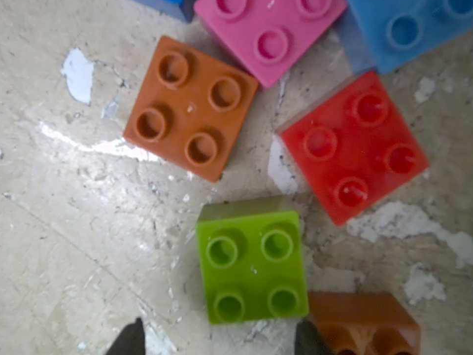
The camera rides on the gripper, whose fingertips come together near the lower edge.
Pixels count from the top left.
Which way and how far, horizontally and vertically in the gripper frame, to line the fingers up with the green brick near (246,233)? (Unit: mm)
It's 8 mm right and 23 mm up in the gripper's frame.
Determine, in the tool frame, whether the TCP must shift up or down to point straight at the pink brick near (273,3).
In the end effector's frame, pointing straight at the pink brick near (273,3) requires the gripper to move up.
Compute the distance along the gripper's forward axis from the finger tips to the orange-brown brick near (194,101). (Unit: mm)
Something like 31 mm.
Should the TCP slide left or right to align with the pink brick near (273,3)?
I'd say right.
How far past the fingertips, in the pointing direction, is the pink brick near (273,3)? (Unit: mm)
39 mm along the approach axis.
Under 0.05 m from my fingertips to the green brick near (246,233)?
Yes
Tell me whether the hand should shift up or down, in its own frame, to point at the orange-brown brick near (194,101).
Move the gripper up.
